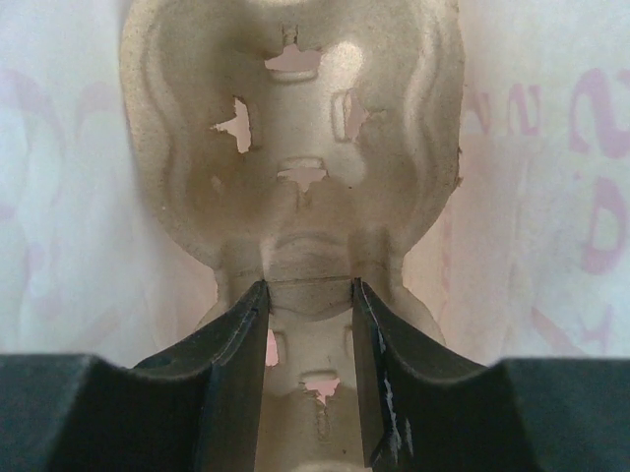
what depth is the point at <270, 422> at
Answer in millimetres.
160 mm
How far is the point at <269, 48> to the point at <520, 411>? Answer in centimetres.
14.1 cm
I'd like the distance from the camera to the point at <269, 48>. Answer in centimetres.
14.0 cm
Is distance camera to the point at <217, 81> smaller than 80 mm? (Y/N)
N
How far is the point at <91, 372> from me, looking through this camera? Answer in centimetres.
3.5 cm
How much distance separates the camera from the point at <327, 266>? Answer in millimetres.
139 mm
